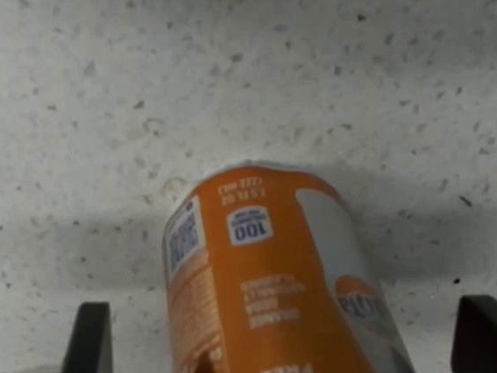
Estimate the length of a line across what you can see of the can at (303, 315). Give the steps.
True size ≈ 5.4 cm
Opposite edges: (168, 327), (388, 308)
Size in pixels = √((388 - 168)² + (327 - 308)²) = 221 px
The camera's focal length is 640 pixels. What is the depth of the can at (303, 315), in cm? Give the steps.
Depth = focal length × true size / size in pixels = 640 × 5.4 / 221 = 15.6 cm
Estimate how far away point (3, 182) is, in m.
0.178
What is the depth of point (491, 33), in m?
0.155
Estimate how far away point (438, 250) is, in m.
0.202
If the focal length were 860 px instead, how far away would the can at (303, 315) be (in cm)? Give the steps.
Depth = focal length × true size / size in pixels = 860 × 5.4 / 221 = 21.0 cm
